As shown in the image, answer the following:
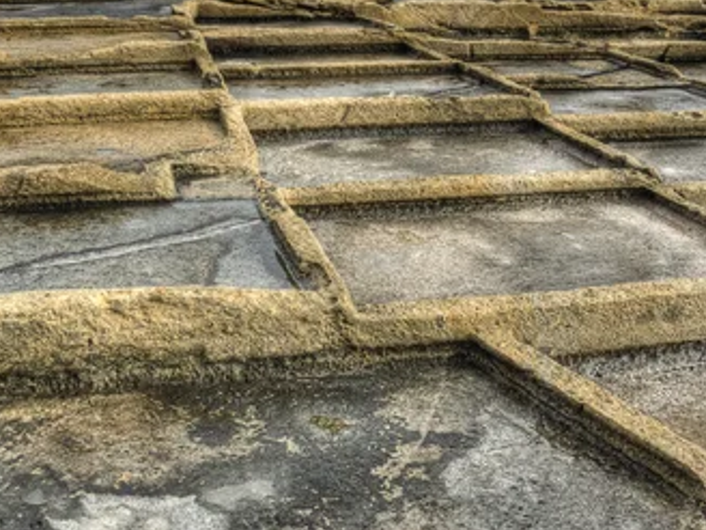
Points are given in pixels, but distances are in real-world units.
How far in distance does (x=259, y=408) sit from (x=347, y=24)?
6.64m

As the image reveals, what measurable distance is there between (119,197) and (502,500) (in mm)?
2350

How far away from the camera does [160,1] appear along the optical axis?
10.0 metres

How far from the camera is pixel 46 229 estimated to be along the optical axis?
371cm

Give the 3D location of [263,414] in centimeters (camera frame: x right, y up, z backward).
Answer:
(-28, -47, -279)

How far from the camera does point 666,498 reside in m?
2.50

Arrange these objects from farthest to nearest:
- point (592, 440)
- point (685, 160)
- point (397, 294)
point (685, 160) → point (397, 294) → point (592, 440)

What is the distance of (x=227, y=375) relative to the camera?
2.95m

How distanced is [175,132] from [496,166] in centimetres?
181

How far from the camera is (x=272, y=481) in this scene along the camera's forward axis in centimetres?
249

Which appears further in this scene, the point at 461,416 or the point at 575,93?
the point at 575,93

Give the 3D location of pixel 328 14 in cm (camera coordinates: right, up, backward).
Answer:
(-26, 264, -920)

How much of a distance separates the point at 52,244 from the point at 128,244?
12.5 inches

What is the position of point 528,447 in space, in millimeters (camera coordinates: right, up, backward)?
(505, -529, -2693)

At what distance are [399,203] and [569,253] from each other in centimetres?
82

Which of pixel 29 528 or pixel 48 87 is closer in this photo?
pixel 29 528

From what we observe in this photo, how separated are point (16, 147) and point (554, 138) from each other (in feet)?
10.3

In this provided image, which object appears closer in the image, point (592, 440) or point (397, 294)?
point (592, 440)

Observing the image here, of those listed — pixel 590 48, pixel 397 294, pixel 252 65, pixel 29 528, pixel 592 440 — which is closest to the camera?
pixel 29 528

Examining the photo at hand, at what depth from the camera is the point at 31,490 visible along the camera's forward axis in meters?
2.36

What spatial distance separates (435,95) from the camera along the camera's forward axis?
6185mm

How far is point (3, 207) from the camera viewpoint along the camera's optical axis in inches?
154

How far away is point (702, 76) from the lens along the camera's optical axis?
7.94m
